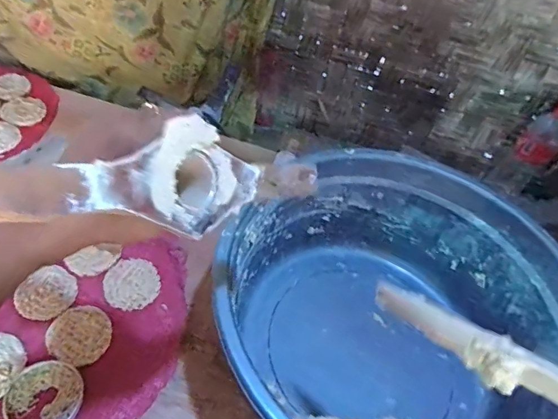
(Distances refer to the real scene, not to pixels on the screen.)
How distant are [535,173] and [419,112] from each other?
0.257m

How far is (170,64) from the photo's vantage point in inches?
35.20

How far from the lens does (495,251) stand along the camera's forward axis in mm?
647

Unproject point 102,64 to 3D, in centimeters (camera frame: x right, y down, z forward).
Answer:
(-39.3, -32.0, 93.9)

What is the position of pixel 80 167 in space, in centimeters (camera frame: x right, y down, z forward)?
(-10.6, -2.2, 22.5)

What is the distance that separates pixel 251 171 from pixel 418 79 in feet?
2.313

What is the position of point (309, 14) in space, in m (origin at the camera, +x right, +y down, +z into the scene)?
(0.052, -0.377, 0.872)

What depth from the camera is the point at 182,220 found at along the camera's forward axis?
279mm

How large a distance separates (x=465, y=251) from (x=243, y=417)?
38.2 centimetres

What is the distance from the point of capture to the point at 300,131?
1063 millimetres

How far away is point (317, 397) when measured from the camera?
60.0 cm

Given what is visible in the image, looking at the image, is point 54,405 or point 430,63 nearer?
point 54,405

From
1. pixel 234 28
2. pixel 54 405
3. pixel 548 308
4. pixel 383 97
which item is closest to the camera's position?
pixel 54 405

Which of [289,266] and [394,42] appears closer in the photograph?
[289,266]

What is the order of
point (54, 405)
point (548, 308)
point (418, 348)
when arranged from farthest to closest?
point (418, 348), point (548, 308), point (54, 405)

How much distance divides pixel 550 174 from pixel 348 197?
0.542 meters

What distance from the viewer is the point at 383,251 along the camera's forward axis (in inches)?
28.78

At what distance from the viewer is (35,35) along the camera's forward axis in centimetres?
88.1

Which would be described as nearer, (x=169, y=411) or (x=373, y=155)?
(x=169, y=411)

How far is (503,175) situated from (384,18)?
42.4cm

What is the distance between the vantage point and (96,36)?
2.824 ft

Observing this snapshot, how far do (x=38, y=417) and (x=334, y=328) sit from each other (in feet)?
1.310

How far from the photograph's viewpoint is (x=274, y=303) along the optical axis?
654 millimetres
